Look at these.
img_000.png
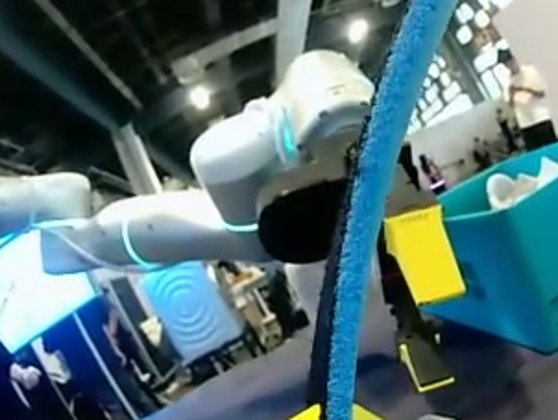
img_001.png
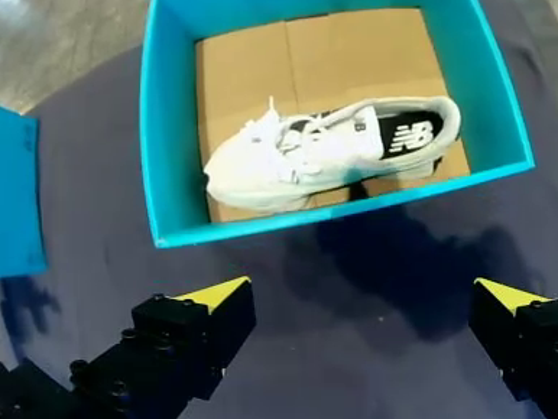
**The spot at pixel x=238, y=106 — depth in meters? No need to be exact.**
0.4

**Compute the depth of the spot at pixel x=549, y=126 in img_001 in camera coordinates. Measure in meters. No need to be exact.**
0.3

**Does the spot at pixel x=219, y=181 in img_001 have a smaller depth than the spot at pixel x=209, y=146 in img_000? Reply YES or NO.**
YES

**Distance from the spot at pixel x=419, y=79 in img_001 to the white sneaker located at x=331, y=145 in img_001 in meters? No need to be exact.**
0.2

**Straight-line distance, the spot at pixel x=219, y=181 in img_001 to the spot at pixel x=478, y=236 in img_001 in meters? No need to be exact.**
0.3

